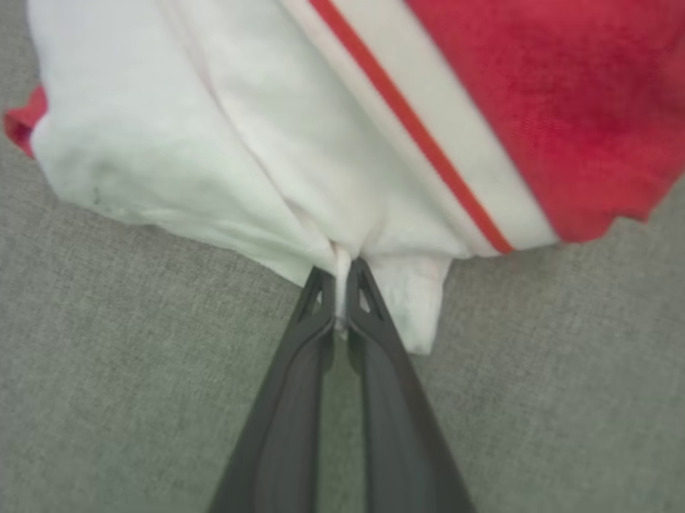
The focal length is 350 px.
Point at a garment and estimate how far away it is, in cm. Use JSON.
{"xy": [415, 134], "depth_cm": 7.6}
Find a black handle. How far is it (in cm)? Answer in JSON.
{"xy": [269, 476], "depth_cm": 5.2}
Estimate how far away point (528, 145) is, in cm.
7.2
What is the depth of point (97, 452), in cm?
11.0
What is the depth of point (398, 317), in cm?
10.0
